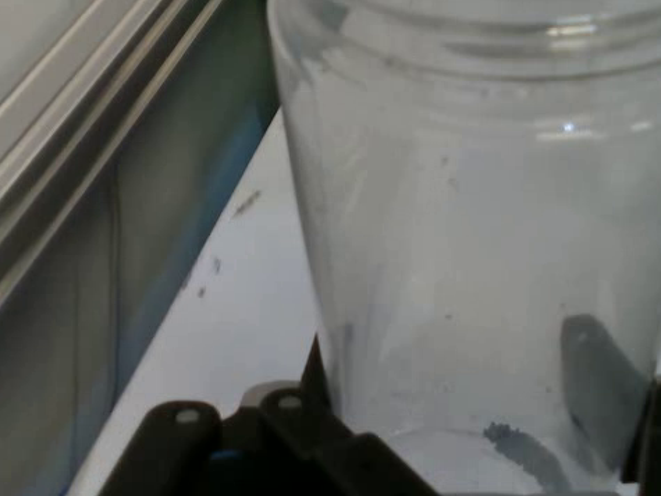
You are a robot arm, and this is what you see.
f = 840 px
1. How much farther away does the spot at [29, 137] sit than the spot at [256, 216]? Answer in metres. Round it.
0.08 m
2. How far off is the spot at [35, 294] from the spot at [256, 216]? Answer in metres. Round it.
0.23 m
3. What's the distance to the spot at [35, 294] from the camera position? Answer in metres. Round it.
0.56 m
